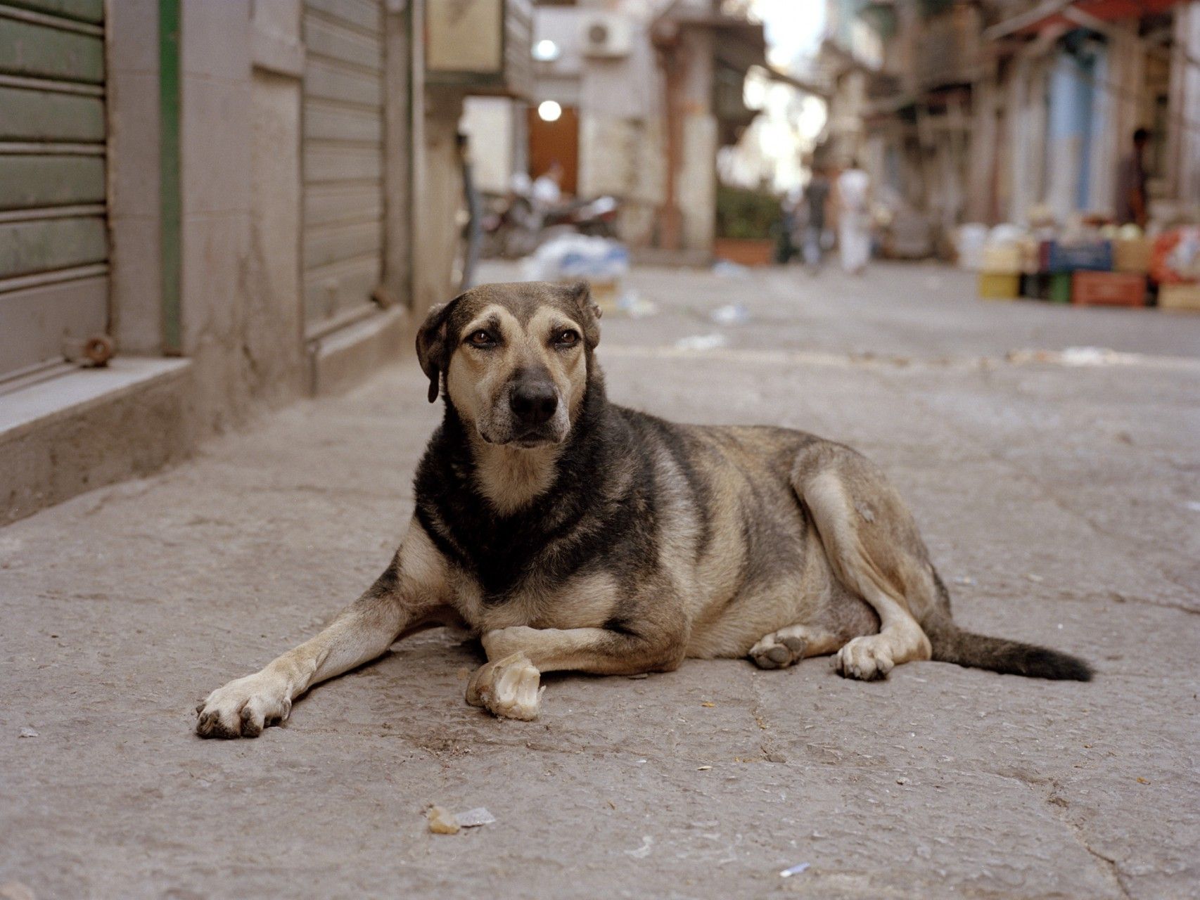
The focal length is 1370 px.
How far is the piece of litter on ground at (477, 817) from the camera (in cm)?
282.8
